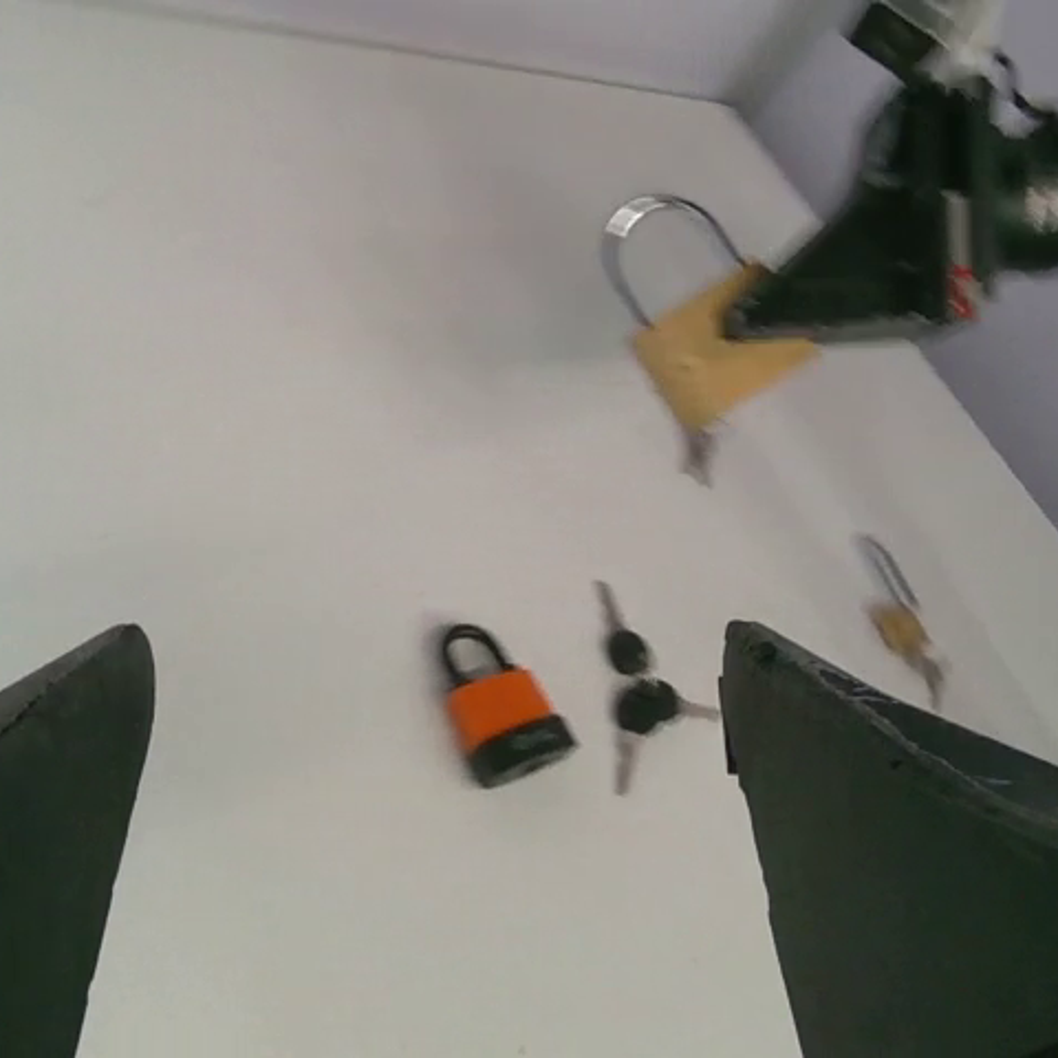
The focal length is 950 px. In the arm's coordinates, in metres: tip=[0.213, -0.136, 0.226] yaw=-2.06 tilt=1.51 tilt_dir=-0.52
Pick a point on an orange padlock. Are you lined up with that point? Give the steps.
Orange padlock: pixel (510, 732)
Where the gripper would land if it went straight down: (165, 944)
Offset right in the image ≈ 0.122 m
Offset up in the image ≈ 0.089 m
Image right, in the arm's axes = (cos(yaw), sin(yaw)) = (cos(-2.06), sin(-2.06)) = (-0.470, -0.883)
Image up, in the arm's axes = (-sin(yaw), cos(yaw)) = (0.883, -0.470)
Move = offset right * image right + offset up * image up = 0.122 * (-0.470, -0.883) + 0.089 * (0.883, -0.470) = (0.021, -0.150) m
New position = tip + move = (0.213, -0.136) + (0.021, -0.150) = (0.234, -0.286) m
Distance to move = sqrt(0.021^2 + (-0.150)^2) = 0.151 m
Lined up (within 0.02 m)? 0.151 >= 0.02, so no
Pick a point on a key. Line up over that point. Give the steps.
Key: pixel (627, 651)
Where the gripper would land if it went straight down: (165, 944)
Offset right in the image ≈ 0.199 m
Offset up in the image ≈ 0.152 m
Image right, in the arm's axes = (cos(yaw), sin(yaw)) = (cos(-2.06), sin(-2.06)) = (-0.470, -0.883)
Image up, in the arm's axes = (-sin(yaw), cos(yaw)) = (0.883, -0.470)
Move = offset right * image right + offset up * image up = 0.199 * (-0.470, -0.883) + 0.152 * (0.883, -0.470) = (0.041, -0.247) m
New position = tip + move = (0.213, -0.136) + (0.041, -0.247) = (0.254, -0.383) m
Distance to move = sqrt(0.041^2 + (-0.247)^2) = 0.250 m
Lined up before the move (within 0.02 m)? 0.250 >= 0.02, so no
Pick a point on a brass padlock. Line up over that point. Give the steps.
Brass padlock: pixel (706, 369)
Where the gripper would land if it went straight down: (165, 944)
Offset right in the image ≈ 0.166 m
Offset up in the image ≈ 0.219 m
Image right, in the arm's axes = (cos(yaw), sin(yaw)) = (cos(-2.06), sin(-2.06)) = (-0.470, -0.883)
Image up, in the arm's axes = (-sin(yaw), cos(yaw)) = (0.883, -0.470)
Move = offset right * image right + offset up * image up = 0.166 * (-0.470, -0.883) + 0.219 * (0.883, -0.470) = (0.115, -0.250) m
New position = tip + move = (0.213, -0.136) + (0.115, -0.250) = (0.328, -0.386) m
Distance to move = sqrt(0.115^2 + (-0.250)^2) = 0.275 m
Lined up before the move (within 0.02 m)? 0.275 >= 0.02, so no
